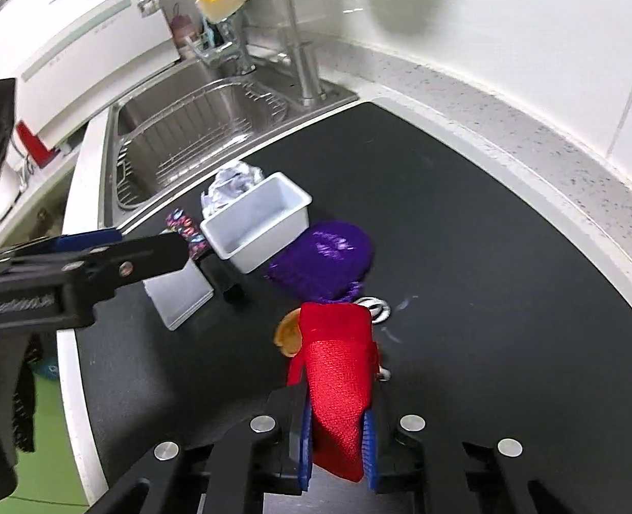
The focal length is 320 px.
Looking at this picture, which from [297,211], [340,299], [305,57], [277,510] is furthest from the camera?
[305,57]

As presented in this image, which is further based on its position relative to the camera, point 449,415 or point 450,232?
point 450,232

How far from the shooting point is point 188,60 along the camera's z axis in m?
0.81

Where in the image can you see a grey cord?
(375, 308)

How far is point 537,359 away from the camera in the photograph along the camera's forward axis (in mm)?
165

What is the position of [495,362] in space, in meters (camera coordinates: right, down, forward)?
(0.117, 0.067, 0.173)

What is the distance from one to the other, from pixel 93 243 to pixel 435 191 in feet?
0.93

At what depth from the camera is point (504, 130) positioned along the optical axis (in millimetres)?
268

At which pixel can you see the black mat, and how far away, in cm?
(512, 297), 19.5 cm

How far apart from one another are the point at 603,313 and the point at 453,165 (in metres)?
0.20

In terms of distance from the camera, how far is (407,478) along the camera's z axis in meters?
0.06

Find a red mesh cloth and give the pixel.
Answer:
[338,379]

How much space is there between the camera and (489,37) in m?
0.22

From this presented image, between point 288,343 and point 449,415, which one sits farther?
point 288,343

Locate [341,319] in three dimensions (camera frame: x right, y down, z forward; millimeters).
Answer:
(8, 20, 97)

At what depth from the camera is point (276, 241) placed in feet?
0.79

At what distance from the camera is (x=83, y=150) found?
0.59m

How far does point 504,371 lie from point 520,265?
88 mm

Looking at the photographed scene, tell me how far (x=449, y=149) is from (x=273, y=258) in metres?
0.22

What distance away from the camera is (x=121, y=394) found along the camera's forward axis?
211mm
